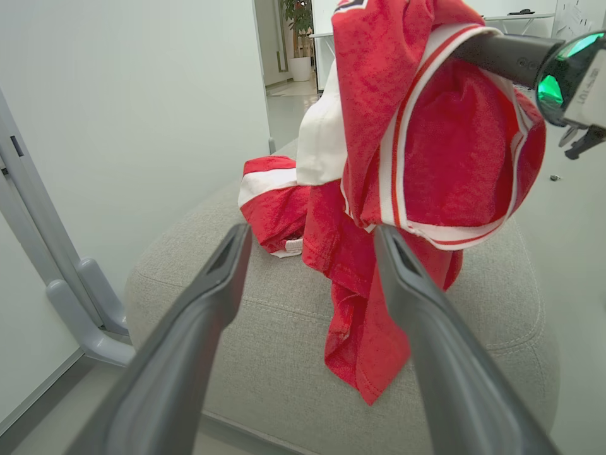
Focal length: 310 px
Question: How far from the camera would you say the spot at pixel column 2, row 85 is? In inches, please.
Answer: In this image, the depth of the spot at pixel column 2, row 85 is roughly 18.3in.

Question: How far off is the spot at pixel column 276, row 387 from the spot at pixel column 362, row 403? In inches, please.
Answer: The spot at pixel column 362, row 403 and the spot at pixel column 276, row 387 sit about 3.9in from each other.

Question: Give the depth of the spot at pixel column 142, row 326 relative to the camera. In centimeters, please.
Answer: The spot at pixel column 142, row 326 lies at roughly 42.7cm from the camera.

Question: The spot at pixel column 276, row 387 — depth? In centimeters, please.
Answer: The distance from the camera to the spot at pixel column 276, row 387 is 35.1cm.

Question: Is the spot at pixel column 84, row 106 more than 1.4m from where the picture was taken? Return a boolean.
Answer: False

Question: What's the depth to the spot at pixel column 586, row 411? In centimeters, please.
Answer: The spot at pixel column 586, row 411 is at a depth of 50.8cm.

